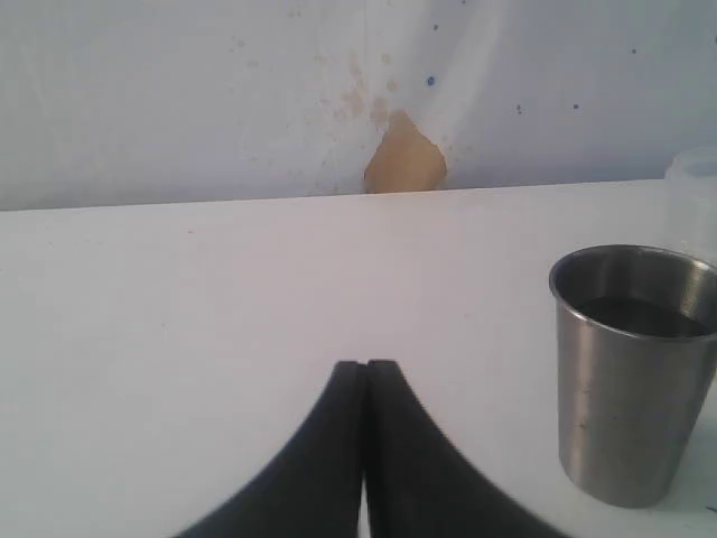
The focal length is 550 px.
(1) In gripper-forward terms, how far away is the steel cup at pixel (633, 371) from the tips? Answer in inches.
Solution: 4.5 inches
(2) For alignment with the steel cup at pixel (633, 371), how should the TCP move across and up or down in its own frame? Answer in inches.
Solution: Right: 4.9 inches, then down: 2.8 inches
